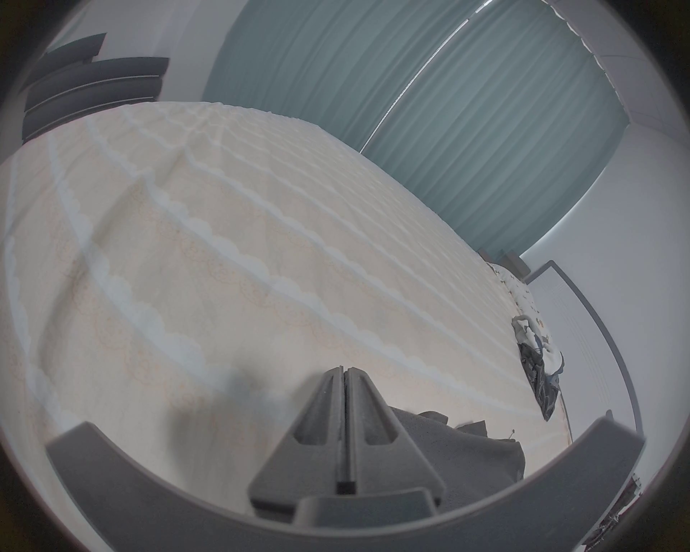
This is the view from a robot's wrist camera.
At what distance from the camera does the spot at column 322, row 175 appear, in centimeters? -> 34.1 cm
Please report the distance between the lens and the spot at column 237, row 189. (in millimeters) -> 175 mm
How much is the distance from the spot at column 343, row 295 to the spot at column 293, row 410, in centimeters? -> 10.2 cm
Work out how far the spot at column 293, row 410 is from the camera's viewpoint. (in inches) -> 3.5 in
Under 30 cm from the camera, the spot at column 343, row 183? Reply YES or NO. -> NO
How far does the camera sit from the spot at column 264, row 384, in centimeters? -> 8.9 cm
